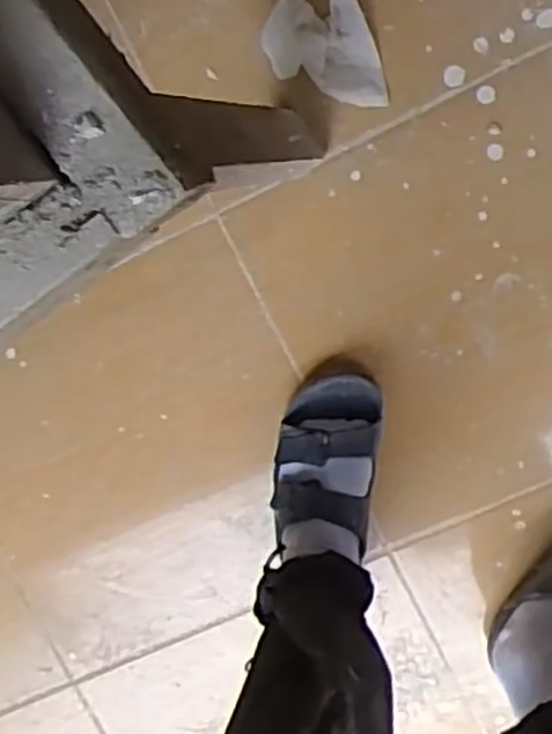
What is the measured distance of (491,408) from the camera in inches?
33.96

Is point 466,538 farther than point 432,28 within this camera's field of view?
Yes

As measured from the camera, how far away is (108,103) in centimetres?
35.7

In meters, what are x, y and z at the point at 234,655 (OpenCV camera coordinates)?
(-0.043, 0.305, 0.952)

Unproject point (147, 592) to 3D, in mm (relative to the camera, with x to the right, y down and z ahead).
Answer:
(-137, 239, 958)

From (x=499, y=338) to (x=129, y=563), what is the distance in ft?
1.522

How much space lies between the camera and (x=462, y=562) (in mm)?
904

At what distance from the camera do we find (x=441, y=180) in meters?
0.807

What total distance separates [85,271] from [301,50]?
46.6 cm

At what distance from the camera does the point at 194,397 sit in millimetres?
897

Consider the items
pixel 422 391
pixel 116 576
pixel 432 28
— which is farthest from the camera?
pixel 116 576

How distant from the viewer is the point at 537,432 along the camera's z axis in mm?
867

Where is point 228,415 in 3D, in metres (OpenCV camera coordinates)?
(-0.048, 0.048, 0.899)

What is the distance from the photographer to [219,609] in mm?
958

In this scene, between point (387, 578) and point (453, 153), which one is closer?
point (453, 153)

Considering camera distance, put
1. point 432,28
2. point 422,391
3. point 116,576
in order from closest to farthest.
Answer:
point 432,28
point 422,391
point 116,576

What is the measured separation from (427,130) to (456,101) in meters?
0.039

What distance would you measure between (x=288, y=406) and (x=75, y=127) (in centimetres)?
53.2

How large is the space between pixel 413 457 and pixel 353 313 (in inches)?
6.35

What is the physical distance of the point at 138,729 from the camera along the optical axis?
39.51 inches

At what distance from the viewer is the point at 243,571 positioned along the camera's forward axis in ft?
3.088

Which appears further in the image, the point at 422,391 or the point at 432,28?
the point at 422,391

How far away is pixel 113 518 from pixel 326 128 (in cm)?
47.3
